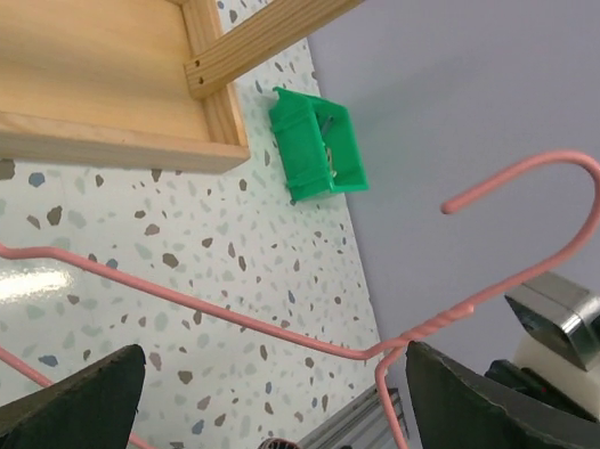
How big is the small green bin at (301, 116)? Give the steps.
Actual size ~ 14.9 cm
Opposite edges: (303, 94), (330, 194)
Size in the image = sqrt((330 - 303)**2 + (194 - 94)**2) = 104 px
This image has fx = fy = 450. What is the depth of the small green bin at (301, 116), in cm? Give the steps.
Distance from the camera = focal length * actual size / size in the image = 450 * 14.9 / 104 = 64.5 cm
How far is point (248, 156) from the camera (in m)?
0.549
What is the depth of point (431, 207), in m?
0.757
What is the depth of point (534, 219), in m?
0.667
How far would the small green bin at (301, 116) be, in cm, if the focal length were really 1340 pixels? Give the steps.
Distance from the camera = focal length * actual size / size in the image = 1340 * 14.9 / 104 = 192.0 cm
